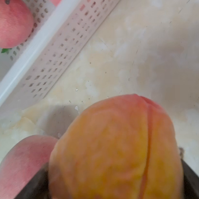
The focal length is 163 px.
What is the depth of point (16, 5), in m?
0.221
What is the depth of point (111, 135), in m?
0.075
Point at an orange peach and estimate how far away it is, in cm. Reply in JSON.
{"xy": [112, 164], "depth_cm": 6.9}
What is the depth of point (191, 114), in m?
0.183
